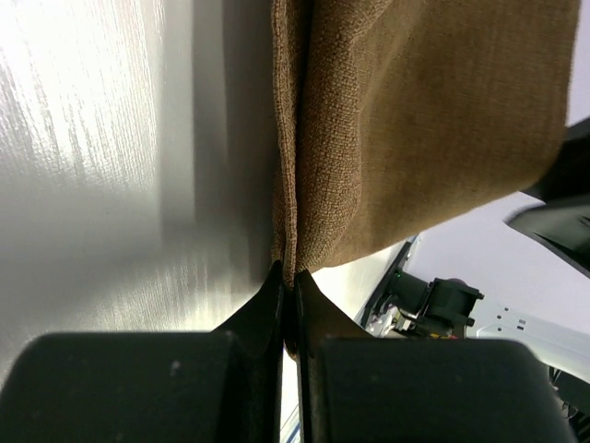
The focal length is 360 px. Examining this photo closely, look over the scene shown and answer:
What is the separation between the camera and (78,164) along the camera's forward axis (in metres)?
0.08

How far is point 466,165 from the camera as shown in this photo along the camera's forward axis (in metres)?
0.22

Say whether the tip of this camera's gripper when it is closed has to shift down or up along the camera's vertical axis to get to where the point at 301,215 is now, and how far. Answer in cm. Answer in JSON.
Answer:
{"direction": "up", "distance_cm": 2.1}

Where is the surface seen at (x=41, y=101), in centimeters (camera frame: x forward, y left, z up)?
(6.8, 4.8, 2.3)

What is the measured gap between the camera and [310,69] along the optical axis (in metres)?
0.12

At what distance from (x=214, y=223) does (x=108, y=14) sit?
0.07 metres

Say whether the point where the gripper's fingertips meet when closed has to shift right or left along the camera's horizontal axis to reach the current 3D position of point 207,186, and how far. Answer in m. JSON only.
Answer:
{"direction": "left", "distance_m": 0.026}

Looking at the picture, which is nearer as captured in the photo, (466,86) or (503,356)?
(503,356)

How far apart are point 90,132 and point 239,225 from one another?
74 mm

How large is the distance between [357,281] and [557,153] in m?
0.24

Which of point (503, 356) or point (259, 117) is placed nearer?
point (503, 356)

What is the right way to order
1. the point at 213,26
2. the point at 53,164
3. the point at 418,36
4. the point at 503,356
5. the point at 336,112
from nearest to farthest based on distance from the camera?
the point at 503,356
the point at 53,164
the point at 213,26
the point at 336,112
the point at 418,36

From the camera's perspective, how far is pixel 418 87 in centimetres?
21.0

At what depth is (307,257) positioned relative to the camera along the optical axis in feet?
0.44

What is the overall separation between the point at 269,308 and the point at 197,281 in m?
0.05

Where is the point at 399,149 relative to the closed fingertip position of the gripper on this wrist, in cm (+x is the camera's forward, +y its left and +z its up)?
(7.1, -6.7, 6.4)

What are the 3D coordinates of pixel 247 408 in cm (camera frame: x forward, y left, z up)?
(4.9, 0.7, -2.5)

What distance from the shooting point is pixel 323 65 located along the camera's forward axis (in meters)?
0.12

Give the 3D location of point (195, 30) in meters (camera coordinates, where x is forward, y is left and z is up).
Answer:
(0.091, 0.025, 0.049)

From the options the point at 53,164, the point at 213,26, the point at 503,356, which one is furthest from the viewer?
the point at 213,26

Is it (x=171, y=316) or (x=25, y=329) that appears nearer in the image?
(x=25, y=329)

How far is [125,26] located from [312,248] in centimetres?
8.8

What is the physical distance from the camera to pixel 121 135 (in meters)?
0.09

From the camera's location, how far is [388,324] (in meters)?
0.79

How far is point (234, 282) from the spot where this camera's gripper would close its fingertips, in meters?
0.03

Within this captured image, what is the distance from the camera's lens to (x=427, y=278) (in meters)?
0.97
